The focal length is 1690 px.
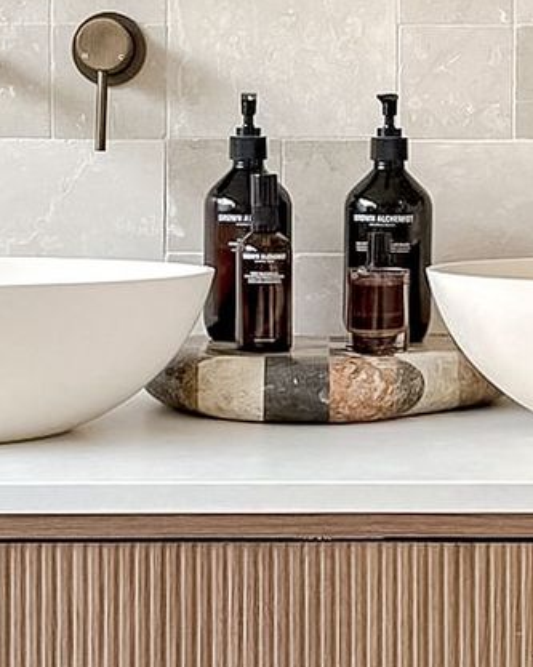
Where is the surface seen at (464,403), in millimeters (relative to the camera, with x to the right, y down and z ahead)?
(180, 64, 1542)

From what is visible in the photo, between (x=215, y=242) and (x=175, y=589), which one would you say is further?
(x=215, y=242)

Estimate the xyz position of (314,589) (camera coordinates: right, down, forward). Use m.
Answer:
(0.03, 0.18, 1.22)

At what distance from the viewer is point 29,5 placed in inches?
69.3

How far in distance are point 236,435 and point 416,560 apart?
0.82 feet

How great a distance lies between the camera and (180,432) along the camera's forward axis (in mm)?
1430

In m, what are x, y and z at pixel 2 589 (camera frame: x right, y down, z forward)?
(-0.19, 0.18, 1.22)

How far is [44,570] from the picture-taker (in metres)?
1.22

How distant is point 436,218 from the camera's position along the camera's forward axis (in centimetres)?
178

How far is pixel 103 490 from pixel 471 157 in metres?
0.71

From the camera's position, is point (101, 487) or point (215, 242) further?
point (215, 242)

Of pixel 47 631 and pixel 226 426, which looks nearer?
pixel 47 631

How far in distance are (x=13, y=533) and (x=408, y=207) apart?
1.95 ft

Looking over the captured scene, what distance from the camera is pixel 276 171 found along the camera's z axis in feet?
5.81

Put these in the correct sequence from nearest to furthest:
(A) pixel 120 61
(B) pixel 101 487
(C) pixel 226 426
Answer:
1. (B) pixel 101 487
2. (C) pixel 226 426
3. (A) pixel 120 61

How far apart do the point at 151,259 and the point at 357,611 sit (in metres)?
0.66

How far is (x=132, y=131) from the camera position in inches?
69.7

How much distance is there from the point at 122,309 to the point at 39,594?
0.22 meters

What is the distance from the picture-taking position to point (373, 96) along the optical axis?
69.3 inches

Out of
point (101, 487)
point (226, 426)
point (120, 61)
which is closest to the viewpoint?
point (101, 487)

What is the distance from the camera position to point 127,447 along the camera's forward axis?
1.36 m

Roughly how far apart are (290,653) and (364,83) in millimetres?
735

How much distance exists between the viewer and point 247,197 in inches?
64.0
